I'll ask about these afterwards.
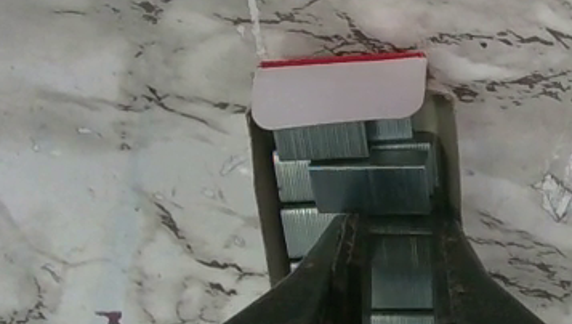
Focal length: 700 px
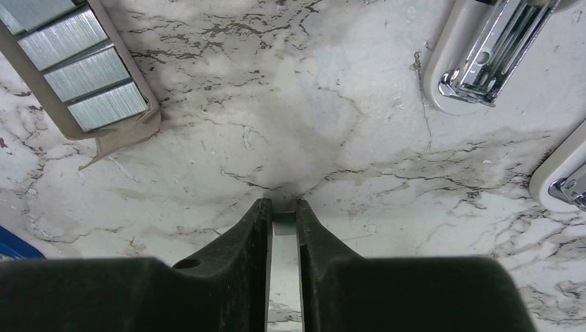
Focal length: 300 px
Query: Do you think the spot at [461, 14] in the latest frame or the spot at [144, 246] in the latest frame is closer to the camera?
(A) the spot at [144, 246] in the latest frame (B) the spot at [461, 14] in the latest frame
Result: (B) the spot at [461, 14] in the latest frame
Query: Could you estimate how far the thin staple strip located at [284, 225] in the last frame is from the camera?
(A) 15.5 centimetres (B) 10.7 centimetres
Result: (A) 15.5 centimetres
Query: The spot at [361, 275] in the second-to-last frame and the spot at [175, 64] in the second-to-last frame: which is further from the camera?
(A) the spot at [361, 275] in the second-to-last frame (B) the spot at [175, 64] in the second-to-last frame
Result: (B) the spot at [175, 64] in the second-to-last frame
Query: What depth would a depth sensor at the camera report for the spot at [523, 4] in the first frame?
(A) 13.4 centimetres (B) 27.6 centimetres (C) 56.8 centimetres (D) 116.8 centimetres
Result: (A) 13.4 centimetres
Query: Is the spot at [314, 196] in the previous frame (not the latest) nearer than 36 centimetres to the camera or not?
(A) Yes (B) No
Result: (A) Yes
